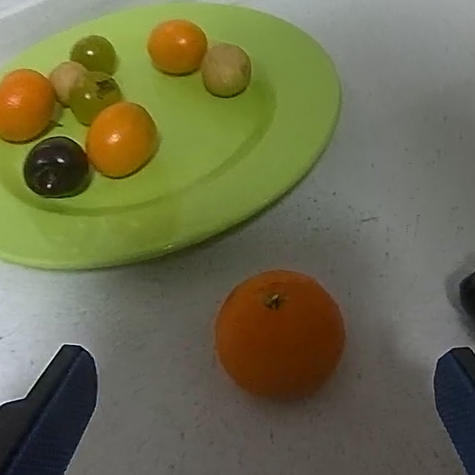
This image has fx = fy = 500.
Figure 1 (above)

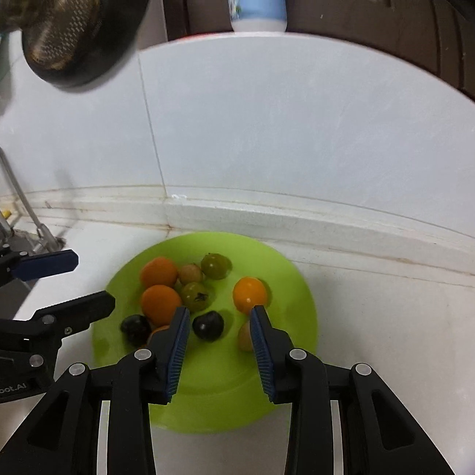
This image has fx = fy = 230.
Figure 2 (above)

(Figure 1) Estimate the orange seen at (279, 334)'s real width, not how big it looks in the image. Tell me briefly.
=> About 40 millimeters.
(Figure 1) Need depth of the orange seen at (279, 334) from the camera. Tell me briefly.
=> Roughly 139 millimeters from the viewpoint.
